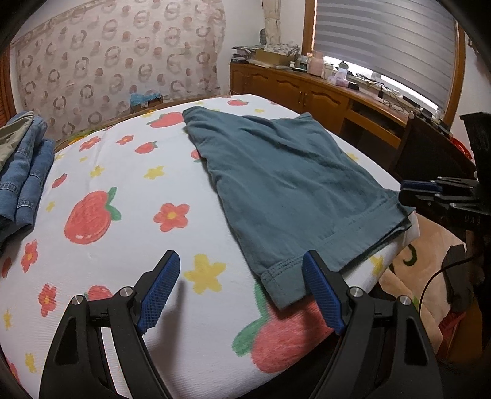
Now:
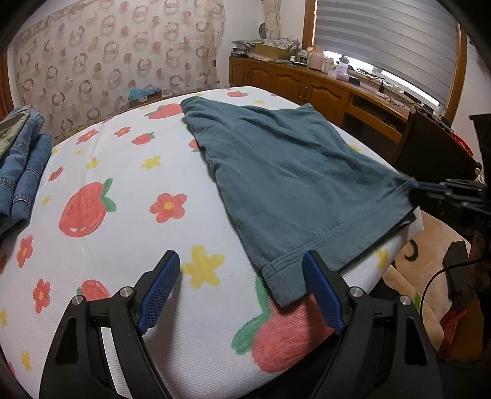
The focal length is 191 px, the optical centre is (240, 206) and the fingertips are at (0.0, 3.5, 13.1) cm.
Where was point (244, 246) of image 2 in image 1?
[244, 255]
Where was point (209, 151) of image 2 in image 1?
[211, 163]
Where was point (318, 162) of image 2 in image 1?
[316, 172]
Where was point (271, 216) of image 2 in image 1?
[270, 226]
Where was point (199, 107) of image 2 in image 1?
[201, 117]
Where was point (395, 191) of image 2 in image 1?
[389, 200]
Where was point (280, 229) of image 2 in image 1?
[278, 238]
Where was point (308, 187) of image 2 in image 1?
[306, 197]
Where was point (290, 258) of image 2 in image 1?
[287, 263]
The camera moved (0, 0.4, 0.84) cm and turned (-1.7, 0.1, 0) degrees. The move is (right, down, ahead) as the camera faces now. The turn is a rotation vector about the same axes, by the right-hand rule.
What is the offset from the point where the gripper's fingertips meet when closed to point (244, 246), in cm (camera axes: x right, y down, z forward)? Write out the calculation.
In image 1: (244, 255)
Lens distortion: small
With the camera's turn undone = (244, 255) rotated by (1.7, -0.1, 0) degrees = (244, 249)
Disparity in y = 249 − 246 = 3 px, too small to triangulate
Depth ≈ 13.9 cm
Right of the camera = (x − centre x) × depth ÷ focal length = (244 − 240) × 13.9 ÷ 191 = 0.3 cm
Down from the camera = (y − centre y) × depth ÷ focal length = (246 − 206) × 13.9 ÷ 191 = 2.9 cm
Offset = (right, down, depth) − fingertips = (0.3, 2.9, 13.9) − (0.0, 3.5, 13.1) = (0.3, -0.6, 0.8) cm
Would the fingertips close on that exact spot? maybe
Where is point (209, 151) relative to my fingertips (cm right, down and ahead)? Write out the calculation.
In image 1: (211, 163)
Lens distortion: small
With the camera's turn undone = (211, 163) rotated by (1.7, -0.1, 0) degrees = (210, 157)
Disparity in y = 157 − 151 = 6 px, too small to triangulate
Depth ≈ 19.5 cm
Right of the camera ≈ -3.3 cm
Down from the camera ≈ -5.9 cm
Offset = (right, down, depth) − fingertips = (-3.3, -5.9, 19.5) − (0.0, 3.5, 13.1) = (-3.3, -9.4, 6.4) cm
Would the fingertips close on that exact spot? no
